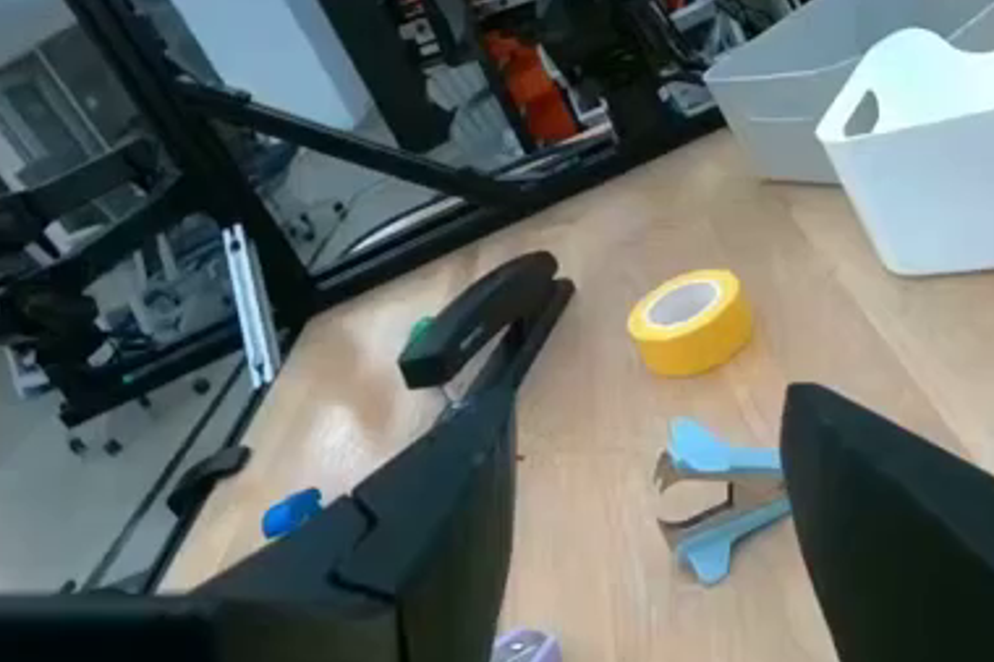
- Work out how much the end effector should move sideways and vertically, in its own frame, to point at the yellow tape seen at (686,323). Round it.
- Right: 5 cm, then down: 11 cm.
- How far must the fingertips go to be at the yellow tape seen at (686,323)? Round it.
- 32 cm.
